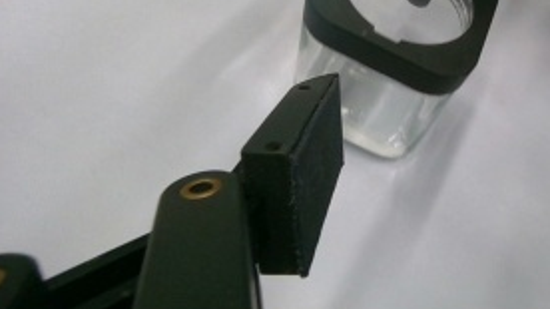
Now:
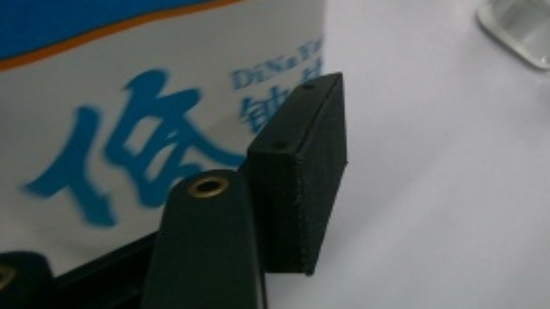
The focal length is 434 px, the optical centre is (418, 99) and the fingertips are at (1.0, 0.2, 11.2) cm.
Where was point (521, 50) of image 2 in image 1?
[360, 141]
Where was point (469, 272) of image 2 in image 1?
out of view
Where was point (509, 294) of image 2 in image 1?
out of view
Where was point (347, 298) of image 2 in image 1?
out of view
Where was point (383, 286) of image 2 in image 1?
out of view
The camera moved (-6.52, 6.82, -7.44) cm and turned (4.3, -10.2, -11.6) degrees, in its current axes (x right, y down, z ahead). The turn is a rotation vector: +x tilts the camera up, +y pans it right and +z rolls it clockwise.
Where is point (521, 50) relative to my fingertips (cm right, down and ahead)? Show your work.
In image 1: (360, 141)
Lens distortion: small
With the camera's turn undone = (360, 141) rotated by (-4.3, 10.2, 11.6) degrees = (426, 169)
Parallax in y = 169 - 50 = 119 px
Pixels from centre = 169 - 99 = 70 px
Depth = (focal length * move down - pixels from centre * move ahead) / parallax = (434 * 6.82 - 70 * (-7.44)) / 119 = (2959.88 - (-520.8)) / 119 = 3480.68 / 119 = 29.2 cm
Right of the camera = (x - centre x) * depth / focal length = (521 - 418) * 29.2 / 434 = 6.9 cm
Down from the camera = (y - centre y) * depth / focal length = (50 - 99) * 29.2 / 434 = -3.3 cm
From the fingertips = (right, down, depth) - fingertips = (6.9, -3.3, 29.2) - (1.0, 0.2, 11.2) = (5.9, -3.5, 18.0) cm
Between the fingers? no
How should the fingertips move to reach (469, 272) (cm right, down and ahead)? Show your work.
In image 1: out of view, so can't triangulate
Depth ~ 21.1 cm
Right of the camera = (x - centre x) * depth / focal length = (469 - 418) * 21.1 / 434 = 2.5 cm
Down from the camera = (y - centre y) * depth / focal length = (272 - 99) * 21.1 / 434 = 8.4 cm
From the fingertips = (right, down, depth) - fingertips = (2.5, 8.4, 21.1) - (1.0, 0.2, 11.2) = (1.5, 8.2, 9.9) cm
Between the fingers? no
